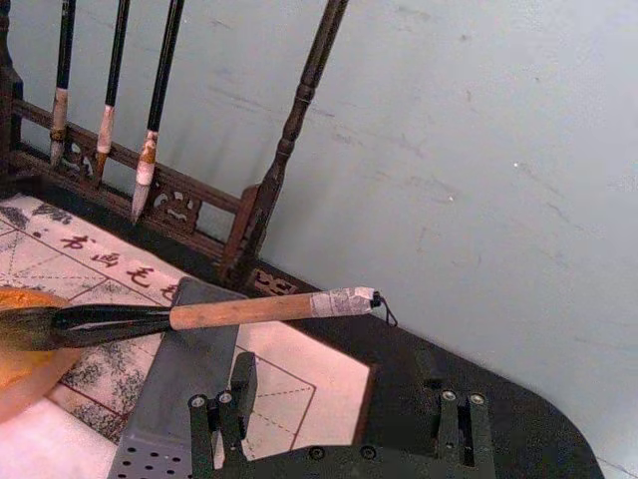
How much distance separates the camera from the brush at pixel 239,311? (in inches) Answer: 8.4 in
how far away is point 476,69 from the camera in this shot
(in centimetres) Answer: 34.0 cm
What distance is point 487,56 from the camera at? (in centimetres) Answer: 33.4 cm
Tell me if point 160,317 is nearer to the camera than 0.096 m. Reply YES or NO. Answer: NO
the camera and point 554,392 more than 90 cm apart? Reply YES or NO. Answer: NO
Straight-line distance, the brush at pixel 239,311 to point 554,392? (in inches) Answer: 15.3 in
